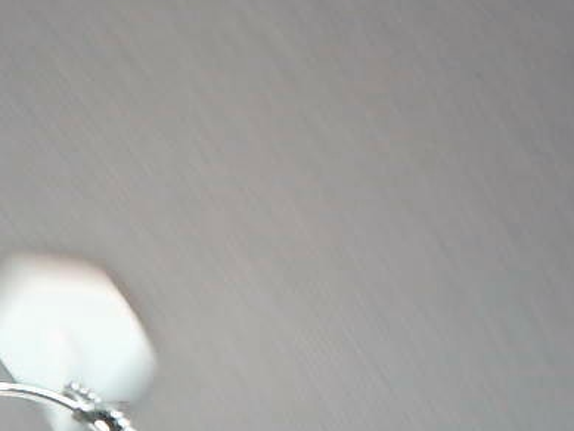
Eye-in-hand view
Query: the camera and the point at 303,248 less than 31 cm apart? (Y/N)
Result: Y.
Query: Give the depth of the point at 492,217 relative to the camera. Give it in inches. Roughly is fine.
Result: Its depth is about 5 in.
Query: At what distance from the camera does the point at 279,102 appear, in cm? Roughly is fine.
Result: About 11 cm.
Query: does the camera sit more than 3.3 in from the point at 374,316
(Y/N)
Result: Y.
